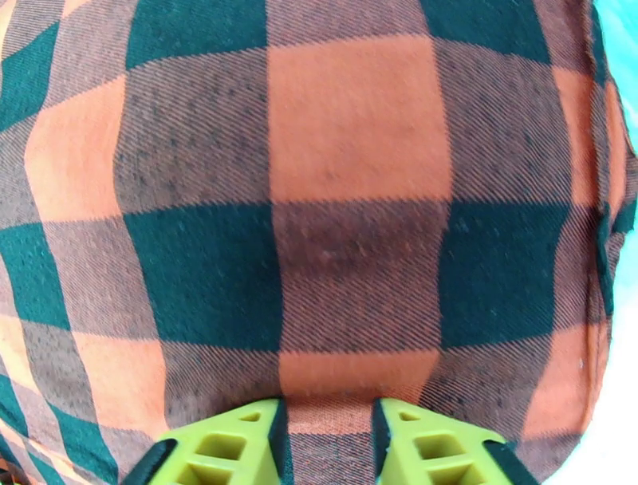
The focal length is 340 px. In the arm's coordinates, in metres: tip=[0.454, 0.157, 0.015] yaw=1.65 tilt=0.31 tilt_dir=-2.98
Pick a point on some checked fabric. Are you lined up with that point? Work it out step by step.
Checked fabric: pixel (331, 206)
Where the gripper would land: (336, 411)
Gap right in the picture ≈ -0.001 m
Gap up in the picture ≈ 0.058 m
Picture right, in the arm's axes = (cos(yaw), sin(yaw)) = (cos(1.65), sin(1.65)) = (-0.079, 0.997)
Picture up, in the arm's axes = (-sin(yaw), cos(yaw)) = (-0.997, -0.079)
Move = gap right × picture right + gap up × picture up = -0.001 × (-0.079, 0.997) + 0.058 × (-0.997, -0.079) = (-0.058, -0.006) m
Goal = tip + move = (0.454, 0.157) + (-0.058, -0.006) = (0.396, 0.151) m
Distance to move = √((-0.058)² + (-0.006)²) = 0.058 m
Lined up (within 0.02 m)? 0.058 ≥ 0.02, so no
